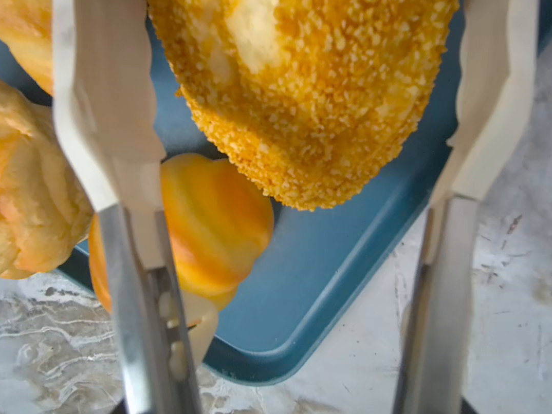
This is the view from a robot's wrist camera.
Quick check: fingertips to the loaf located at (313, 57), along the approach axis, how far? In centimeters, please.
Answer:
2 cm
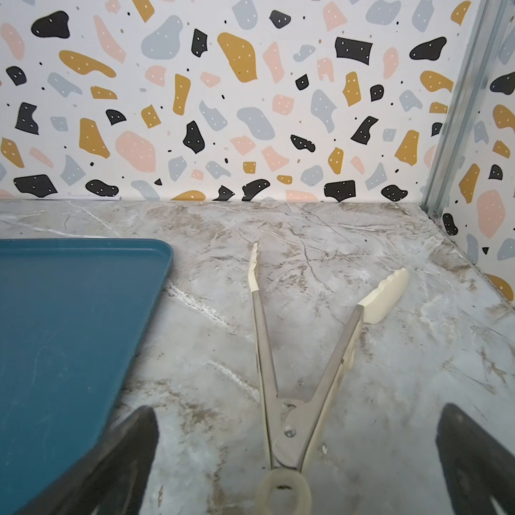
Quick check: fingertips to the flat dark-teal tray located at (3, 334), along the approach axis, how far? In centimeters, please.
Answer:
12 cm
